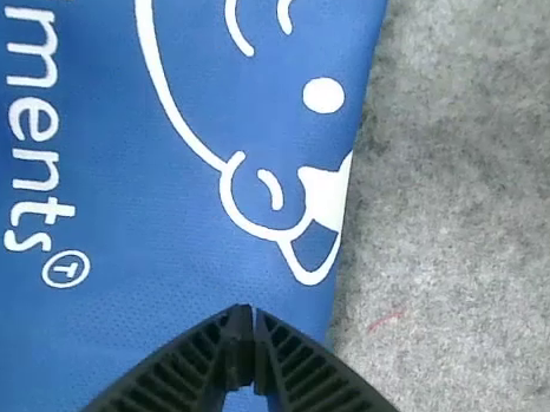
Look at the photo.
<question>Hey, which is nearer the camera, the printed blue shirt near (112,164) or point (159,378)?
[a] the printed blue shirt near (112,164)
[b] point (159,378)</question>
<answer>[b] point (159,378)</answer>
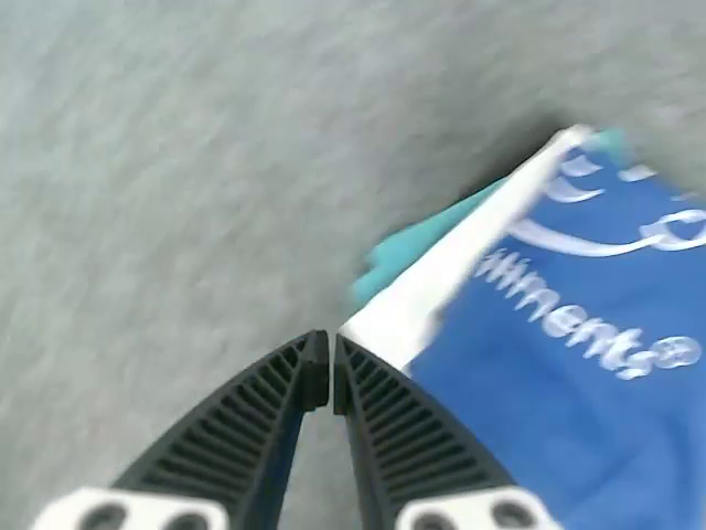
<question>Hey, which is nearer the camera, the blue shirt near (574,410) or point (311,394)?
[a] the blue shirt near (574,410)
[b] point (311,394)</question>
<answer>[b] point (311,394)</answer>
